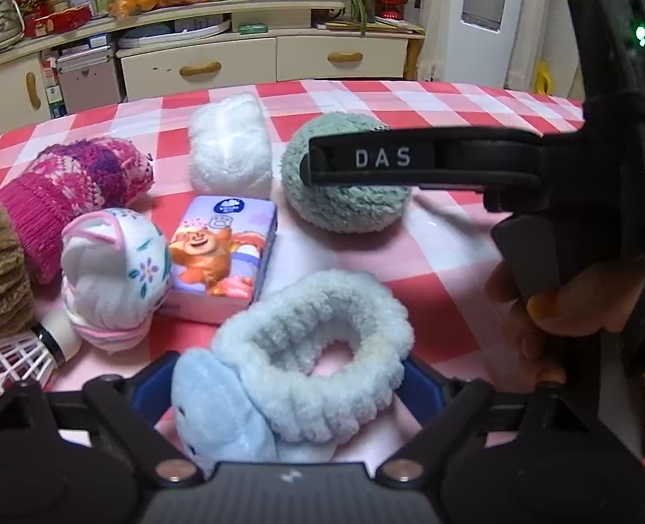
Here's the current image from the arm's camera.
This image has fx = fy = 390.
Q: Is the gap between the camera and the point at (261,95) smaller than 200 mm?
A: No.
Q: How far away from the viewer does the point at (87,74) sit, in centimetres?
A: I'd estimate 96.9 cm.
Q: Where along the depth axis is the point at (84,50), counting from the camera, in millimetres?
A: Its depth is about 922 mm.
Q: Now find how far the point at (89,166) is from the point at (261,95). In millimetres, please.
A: They're about 250 mm apart.
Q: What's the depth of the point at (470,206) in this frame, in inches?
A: Approximately 10.6 in.
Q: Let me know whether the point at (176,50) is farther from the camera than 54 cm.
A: Yes.
